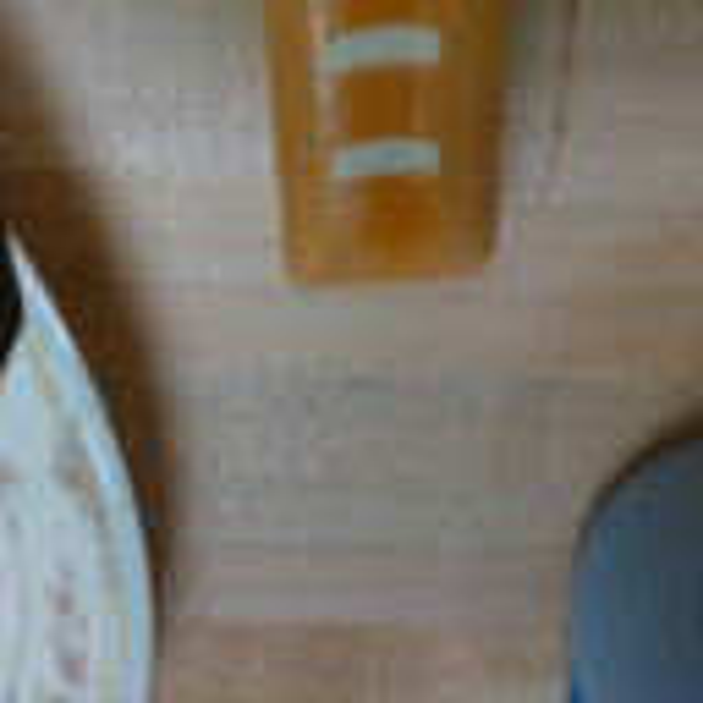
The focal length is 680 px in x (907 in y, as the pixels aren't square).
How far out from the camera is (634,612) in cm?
17.6

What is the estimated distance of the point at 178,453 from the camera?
18.3cm

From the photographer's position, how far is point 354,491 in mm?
191

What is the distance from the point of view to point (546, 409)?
180 millimetres

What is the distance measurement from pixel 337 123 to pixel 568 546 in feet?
0.424

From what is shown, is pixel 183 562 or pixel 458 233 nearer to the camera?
pixel 458 233

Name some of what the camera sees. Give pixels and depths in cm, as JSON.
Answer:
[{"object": "loaf", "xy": [392, 140], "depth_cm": 11.6}]

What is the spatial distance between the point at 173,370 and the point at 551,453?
102 mm

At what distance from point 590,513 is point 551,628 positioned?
3.7 centimetres

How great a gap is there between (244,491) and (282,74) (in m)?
0.098

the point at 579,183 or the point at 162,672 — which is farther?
the point at 162,672

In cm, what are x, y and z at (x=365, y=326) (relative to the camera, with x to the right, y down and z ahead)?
(0.3, -0.4, 16.8)

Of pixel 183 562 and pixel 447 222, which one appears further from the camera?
pixel 183 562

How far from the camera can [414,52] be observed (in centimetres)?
11.1

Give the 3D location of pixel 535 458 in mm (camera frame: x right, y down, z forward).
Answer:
(50, 22, 187)

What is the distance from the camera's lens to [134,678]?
0.192 m

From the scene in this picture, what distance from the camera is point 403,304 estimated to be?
166mm

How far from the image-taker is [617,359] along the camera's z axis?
6.84 inches
